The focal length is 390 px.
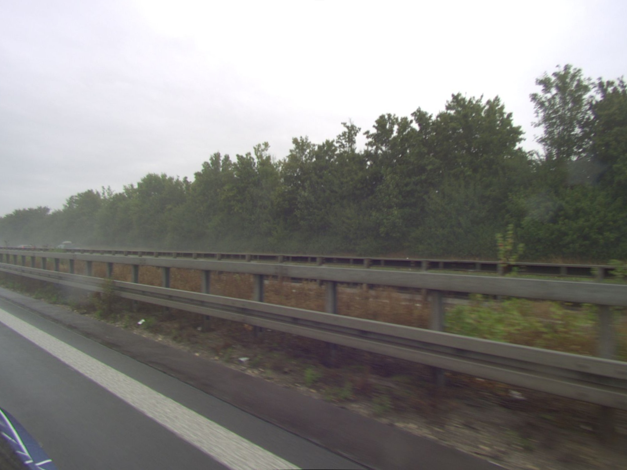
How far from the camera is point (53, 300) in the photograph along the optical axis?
1027 centimetres

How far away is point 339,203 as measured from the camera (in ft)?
124

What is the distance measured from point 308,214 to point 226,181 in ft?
50.0

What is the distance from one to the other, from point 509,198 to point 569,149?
4885 mm

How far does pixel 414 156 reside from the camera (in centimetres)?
3259

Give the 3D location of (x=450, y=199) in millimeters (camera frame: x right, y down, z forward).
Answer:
(10312, -2603, 29276)

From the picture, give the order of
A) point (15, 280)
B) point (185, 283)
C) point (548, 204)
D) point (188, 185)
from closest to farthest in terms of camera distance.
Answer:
1. point (185, 283)
2. point (15, 280)
3. point (548, 204)
4. point (188, 185)

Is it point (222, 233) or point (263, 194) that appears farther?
point (222, 233)

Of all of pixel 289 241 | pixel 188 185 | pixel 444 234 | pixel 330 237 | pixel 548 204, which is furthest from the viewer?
pixel 188 185

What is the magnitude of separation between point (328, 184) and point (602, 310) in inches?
1441

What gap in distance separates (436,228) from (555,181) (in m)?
8.27

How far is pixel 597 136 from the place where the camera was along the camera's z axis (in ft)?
78.7

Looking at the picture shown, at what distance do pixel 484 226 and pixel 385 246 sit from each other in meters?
8.13

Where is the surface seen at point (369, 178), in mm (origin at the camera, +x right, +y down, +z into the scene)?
(5010, -4871, 34539)

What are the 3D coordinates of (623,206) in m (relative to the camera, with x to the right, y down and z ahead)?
(18.32, -1.67, 22.73)

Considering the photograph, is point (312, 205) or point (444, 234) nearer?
point (444, 234)

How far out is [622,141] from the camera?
2377 cm

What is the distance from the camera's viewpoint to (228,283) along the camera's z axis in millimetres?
9796

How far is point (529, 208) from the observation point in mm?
25299

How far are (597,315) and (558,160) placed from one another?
2774 cm

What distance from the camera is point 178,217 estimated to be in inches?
2167

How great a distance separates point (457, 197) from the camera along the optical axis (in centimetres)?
2854

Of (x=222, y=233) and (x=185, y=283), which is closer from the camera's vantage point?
(x=185, y=283)
